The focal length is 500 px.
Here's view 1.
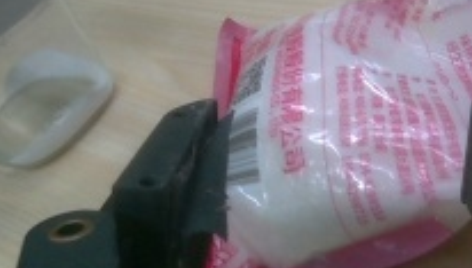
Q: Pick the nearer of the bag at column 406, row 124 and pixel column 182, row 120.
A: Pixel column 182, row 120.
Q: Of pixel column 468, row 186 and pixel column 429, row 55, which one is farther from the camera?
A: Pixel column 429, row 55.
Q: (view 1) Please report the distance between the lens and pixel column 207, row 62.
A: 28.5 cm.
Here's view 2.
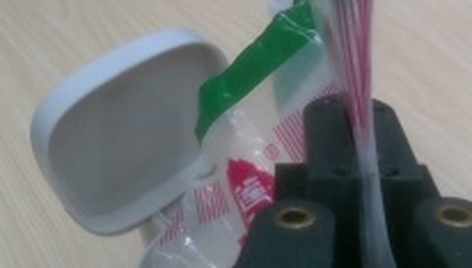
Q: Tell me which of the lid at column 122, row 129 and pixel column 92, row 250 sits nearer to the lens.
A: The lid at column 122, row 129.
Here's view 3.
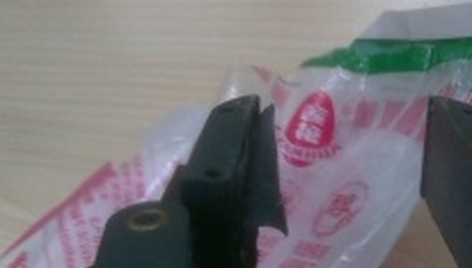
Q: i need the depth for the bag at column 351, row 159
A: 15.5 cm.
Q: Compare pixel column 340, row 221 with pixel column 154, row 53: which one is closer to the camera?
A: Pixel column 340, row 221.
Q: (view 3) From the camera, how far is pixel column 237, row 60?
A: 30.2 cm.
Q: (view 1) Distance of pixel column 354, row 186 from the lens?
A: 14.1 cm.
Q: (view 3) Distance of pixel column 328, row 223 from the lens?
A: 14.2 cm.
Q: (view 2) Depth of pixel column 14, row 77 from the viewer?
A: 40.7 cm.
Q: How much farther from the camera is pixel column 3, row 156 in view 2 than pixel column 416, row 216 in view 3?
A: 16.2 cm.
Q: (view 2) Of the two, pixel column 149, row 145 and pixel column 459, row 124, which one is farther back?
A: Pixel column 459, row 124.
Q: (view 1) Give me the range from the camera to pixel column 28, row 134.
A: 25.2 cm.
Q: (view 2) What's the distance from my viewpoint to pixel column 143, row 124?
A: 18.1 cm.
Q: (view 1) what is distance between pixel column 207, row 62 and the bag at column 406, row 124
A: 15.6 cm.
